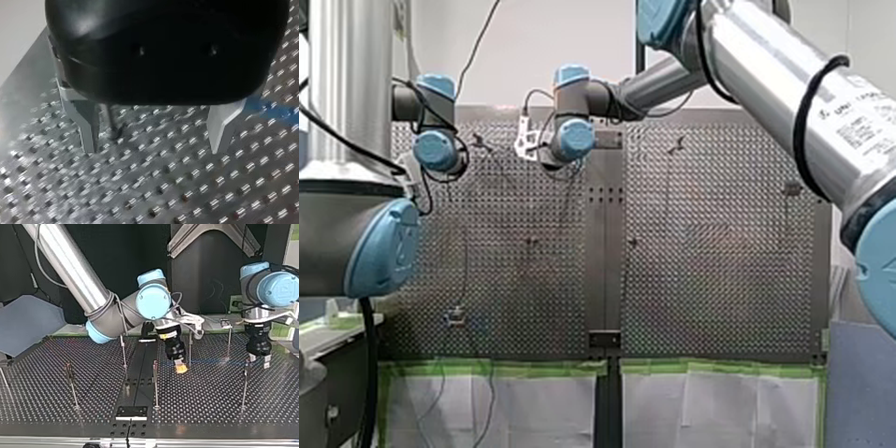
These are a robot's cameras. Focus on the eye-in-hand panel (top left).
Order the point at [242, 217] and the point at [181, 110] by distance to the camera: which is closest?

The point at [242, 217]

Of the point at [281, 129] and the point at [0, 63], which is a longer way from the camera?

The point at [0, 63]

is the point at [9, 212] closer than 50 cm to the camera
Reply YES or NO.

YES

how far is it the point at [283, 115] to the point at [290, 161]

4.5 cm

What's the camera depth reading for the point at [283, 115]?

29.5 cm

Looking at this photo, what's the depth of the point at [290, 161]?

27.1 cm

